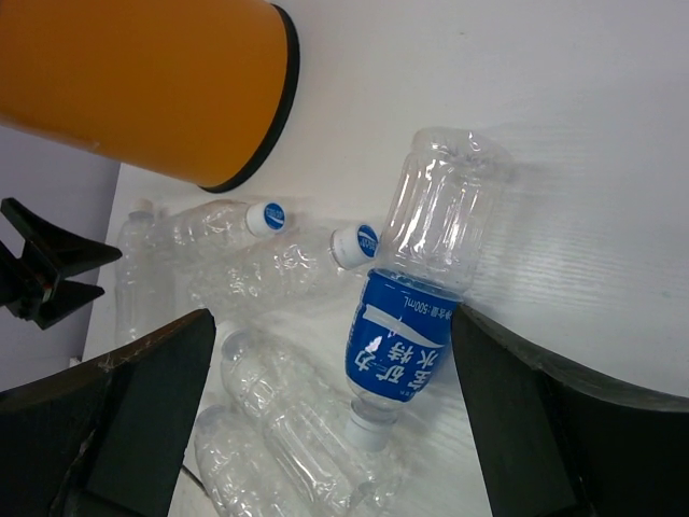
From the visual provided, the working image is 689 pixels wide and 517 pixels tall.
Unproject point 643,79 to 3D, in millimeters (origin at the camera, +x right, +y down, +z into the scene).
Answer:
(166, -102, 235)

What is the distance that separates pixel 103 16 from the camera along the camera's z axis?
311 millimetres

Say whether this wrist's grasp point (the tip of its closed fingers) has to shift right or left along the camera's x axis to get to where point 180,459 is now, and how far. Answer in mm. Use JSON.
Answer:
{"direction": "left", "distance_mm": 42}

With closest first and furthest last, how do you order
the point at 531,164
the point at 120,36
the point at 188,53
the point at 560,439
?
1. the point at 560,439
2. the point at 531,164
3. the point at 120,36
4. the point at 188,53

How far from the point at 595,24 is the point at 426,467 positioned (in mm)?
303

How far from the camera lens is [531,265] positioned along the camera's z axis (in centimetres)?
26.1

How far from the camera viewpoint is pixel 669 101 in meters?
0.225

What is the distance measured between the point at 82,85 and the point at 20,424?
13.94 inches

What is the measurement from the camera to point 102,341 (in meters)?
0.704

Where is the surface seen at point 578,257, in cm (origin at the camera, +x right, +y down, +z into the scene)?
(13.4, -0.2, 24.4)

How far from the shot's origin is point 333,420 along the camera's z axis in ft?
1.079

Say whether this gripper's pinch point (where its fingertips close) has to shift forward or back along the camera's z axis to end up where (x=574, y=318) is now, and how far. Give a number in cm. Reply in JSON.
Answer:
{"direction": "forward", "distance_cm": 9.2}

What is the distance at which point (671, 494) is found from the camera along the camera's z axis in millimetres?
54

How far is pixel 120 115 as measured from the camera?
365 mm

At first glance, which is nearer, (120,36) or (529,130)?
(529,130)

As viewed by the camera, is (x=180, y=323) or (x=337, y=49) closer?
(x=180, y=323)

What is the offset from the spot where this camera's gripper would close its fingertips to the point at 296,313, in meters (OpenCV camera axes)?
(-0.041, 0.029, 0.247)

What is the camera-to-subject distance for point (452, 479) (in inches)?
10.82

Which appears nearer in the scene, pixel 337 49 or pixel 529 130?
pixel 529 130

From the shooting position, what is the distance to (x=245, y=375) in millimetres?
354

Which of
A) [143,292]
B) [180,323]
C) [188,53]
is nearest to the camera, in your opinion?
[180,323]

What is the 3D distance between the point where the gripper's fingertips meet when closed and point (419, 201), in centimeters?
15.7

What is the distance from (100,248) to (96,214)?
0.336 metres

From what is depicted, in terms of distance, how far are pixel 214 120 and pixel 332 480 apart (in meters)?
0.329

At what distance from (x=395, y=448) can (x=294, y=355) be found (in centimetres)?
12.7

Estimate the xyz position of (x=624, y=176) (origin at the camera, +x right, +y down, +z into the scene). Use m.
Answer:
(0.155, -0.048, 0.234)

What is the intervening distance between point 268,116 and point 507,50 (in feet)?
0.773
